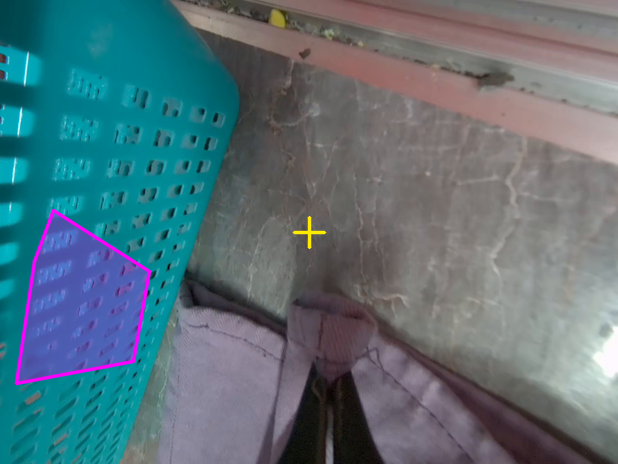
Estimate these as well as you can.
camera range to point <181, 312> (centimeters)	15.7
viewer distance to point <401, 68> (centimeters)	11.8
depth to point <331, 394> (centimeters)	8.6
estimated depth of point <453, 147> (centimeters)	9.6
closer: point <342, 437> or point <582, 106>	point <342, 437>
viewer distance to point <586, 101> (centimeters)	9.4
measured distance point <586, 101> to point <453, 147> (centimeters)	5.6
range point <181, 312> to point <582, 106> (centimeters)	21.1
